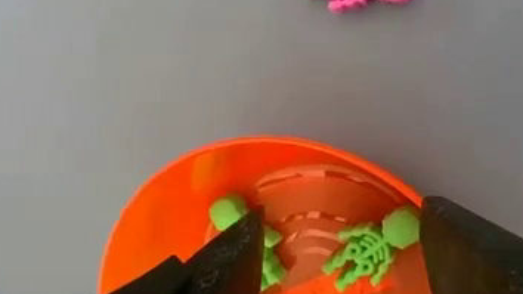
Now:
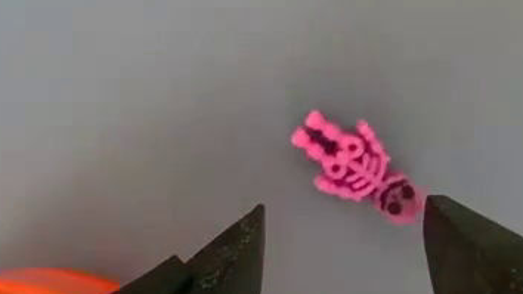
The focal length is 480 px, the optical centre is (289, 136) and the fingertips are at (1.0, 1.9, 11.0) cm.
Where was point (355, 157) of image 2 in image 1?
out of view
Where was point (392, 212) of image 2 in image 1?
out of view
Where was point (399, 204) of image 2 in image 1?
out of view
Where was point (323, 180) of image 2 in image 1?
[331, 1]
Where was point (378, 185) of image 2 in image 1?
out of view
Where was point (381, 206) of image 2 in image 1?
out of view
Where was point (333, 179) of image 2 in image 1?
out of view
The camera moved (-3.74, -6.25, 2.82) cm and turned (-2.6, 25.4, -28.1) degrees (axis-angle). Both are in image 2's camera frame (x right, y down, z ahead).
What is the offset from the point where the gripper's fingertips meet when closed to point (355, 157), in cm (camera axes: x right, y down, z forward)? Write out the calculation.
In image 1: out of view, so can't triangulate
Depth by eye: about 11.2 cm
Right of the camera = (x - centre x) * depth / focal length = (355 - 289) * 11.2 / 480 = 1.5 cm
Down from the camera = (y - centre y) * depth / focal length = (157 - 136) * 11.2 / 480 = 0.5 cm
Offset = (right, down, depth) - fingertips = (1.5, 0.5, 11.2) - (1.0, 1.9, 11.0) = (0.5, -1.4, 0.2) cm
Is that point where the fingertips would close? maybe
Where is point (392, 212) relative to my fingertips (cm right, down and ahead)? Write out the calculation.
In image 1: out of view, so can't triangulate
Depth by eye: about 11.3 cm
Right of the camera = (x - centre x) * depth / focal length = (392 - 289) * 11.3 / 480 = 2.4 cm
Down from the camera = (y - centre y) * depth / focal length = (212 - 136) * 11.3 / 480 = 1.8 cm
Offset = (right, down, depth) - fingertips = (2.4, 1.8, 11.3) - (1.0, 1.9, 11.0) = (1.4, -0.1, 0.3) cm
Is that point where the fingertips would close? yes
